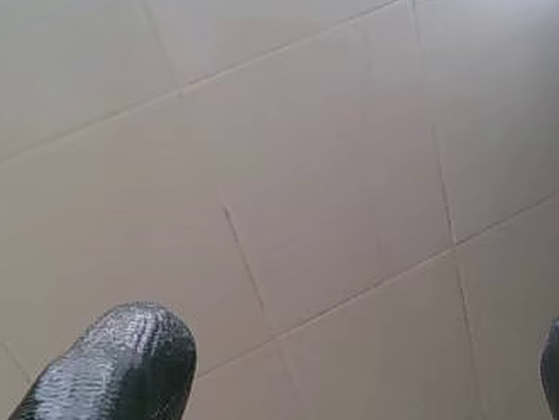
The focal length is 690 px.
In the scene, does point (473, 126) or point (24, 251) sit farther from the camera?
point (473, 126)

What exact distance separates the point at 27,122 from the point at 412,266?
0.361 m

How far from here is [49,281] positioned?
53.5 cm

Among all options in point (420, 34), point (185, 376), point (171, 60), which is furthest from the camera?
point (420, 34)

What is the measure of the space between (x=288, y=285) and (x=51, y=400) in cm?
54.4

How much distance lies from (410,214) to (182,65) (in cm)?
25.0

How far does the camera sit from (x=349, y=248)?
619 mm

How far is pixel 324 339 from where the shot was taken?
0.652 metres

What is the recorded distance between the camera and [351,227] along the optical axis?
24.00 inches

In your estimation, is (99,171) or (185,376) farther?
(99,171)

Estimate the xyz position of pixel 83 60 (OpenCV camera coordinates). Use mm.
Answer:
(-129, -98, 477)

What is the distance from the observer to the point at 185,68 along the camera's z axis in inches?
19.88

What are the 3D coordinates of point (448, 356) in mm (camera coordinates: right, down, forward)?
(182, 158, 729)

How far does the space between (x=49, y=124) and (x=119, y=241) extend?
0.103 metres

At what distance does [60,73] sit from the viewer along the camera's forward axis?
1.556ft

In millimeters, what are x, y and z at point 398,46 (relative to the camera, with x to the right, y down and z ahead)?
(97, -131, 565)

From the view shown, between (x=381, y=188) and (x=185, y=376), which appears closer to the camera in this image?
(x=185, y=376)

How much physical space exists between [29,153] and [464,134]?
1.183 feet

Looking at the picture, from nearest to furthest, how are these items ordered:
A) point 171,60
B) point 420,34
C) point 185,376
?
point 185,376, point 171,60, point 420,34

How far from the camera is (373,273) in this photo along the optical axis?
642 millimetres

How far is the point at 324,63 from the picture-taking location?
0.546 meters

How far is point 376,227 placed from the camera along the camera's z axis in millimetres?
620

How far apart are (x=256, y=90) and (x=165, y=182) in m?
0.098
